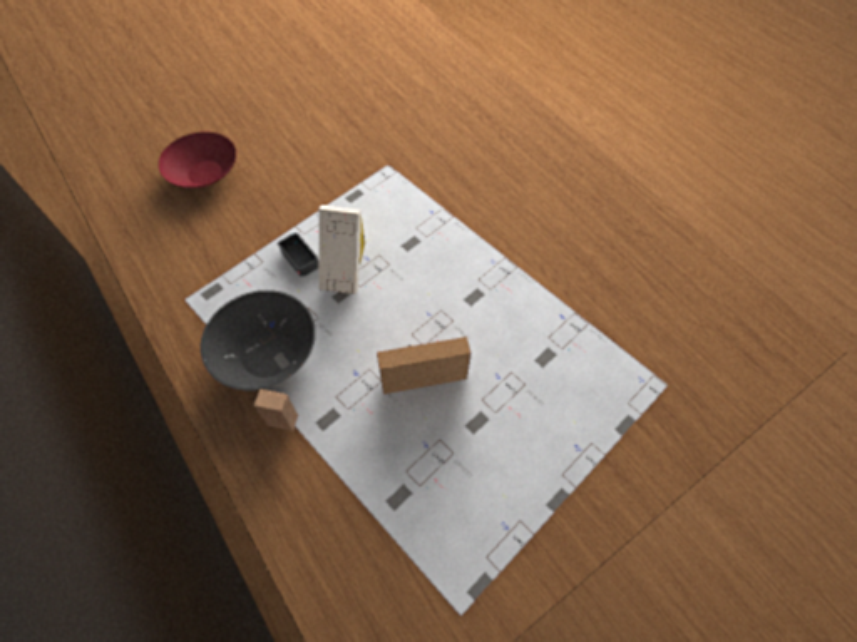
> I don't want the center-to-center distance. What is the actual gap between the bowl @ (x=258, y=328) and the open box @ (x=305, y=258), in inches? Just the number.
3
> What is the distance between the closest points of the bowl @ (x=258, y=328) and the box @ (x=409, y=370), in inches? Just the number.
4
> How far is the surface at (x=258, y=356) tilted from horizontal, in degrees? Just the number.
0
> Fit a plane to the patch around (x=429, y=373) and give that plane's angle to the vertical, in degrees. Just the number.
0
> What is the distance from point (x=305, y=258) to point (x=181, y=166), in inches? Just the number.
13
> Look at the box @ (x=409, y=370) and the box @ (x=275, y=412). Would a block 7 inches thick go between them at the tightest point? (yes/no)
No
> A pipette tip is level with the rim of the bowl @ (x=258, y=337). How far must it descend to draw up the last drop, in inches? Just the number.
2
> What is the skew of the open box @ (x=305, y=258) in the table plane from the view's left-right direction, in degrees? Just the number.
52
